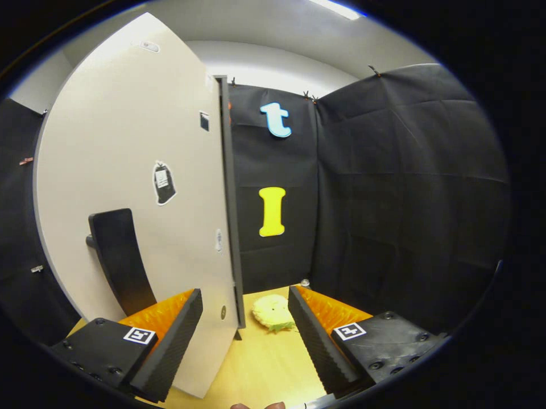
1. Figure out whether the point at (314, 161) or the fluffy yellow shoe at (273, 312) is nearer the camera. Answer in a sentence.
Of the fluffy yellow shoe at (273, 312) and the point at (314, 161), the lower depth value goes to the fluffy yellow shoe at (273, 312).
2. between the point at (381, 172) and the point at (238, 171) which is further from camera
Answer in a sentence.
Of the two, the point at (381, 172) and the point at (238, 171), the farther is the point at (238, 171).
3. Distance, the point at (323, 229) to the fluffy yellow shoe at (273, 312) (cm)? Round it. Answer in a sentence.
Measured point to point, the point at (323, 229) and the fluffy yellow shoe at (273, 312) are 65 cm apart.
4. Say the depth of the point at (360, 185). I need it in cm. Round it. Answer in a sentence.
The point at (360, 185) sits 86 cm from the camera.
5. Report the depth value at the point at (323, 229). I need it in cm. Round it. Answer in a sentence.
Along the camera's viewing axis, the point at (323, 229) is 108 cm out.
6. quick q: the point at (292, 76) under 170 cm from the cam?
yep
7. Roughly how far is the point at (292, 76) from the point at (238, 171) in the actual scene (cm)? Round it. Answer in a sentence.
The estimated distance from the point at (238, 171) to the point at (292, 76) is 89 cm.
